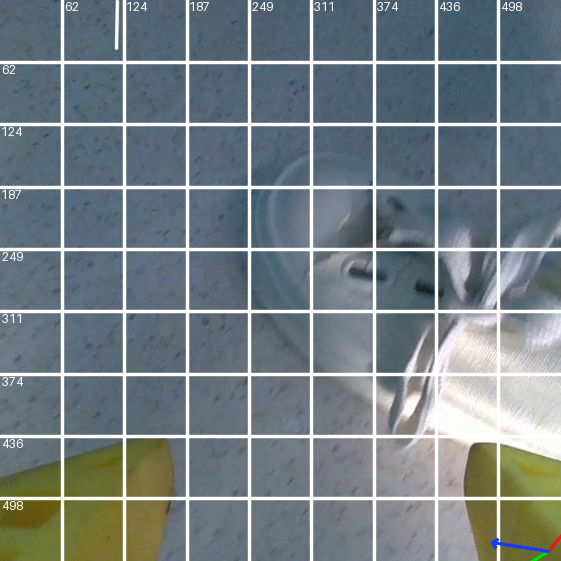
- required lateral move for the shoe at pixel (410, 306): Right.
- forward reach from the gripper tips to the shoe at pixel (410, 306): 10.6 centimeters.
